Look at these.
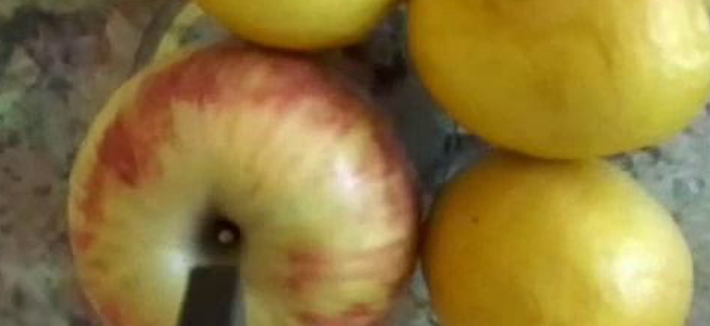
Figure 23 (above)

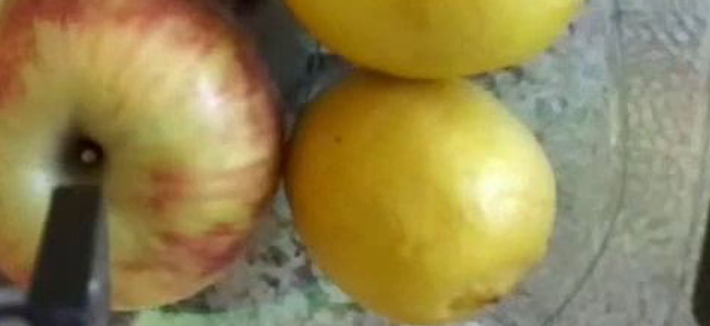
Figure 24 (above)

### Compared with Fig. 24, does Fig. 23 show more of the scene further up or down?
up

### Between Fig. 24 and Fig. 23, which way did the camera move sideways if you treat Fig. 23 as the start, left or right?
right

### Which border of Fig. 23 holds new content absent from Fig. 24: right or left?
left

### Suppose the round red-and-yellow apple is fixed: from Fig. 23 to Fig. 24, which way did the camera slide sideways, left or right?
right

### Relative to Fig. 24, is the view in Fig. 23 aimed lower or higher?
higher

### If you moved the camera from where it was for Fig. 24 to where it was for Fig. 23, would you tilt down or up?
up

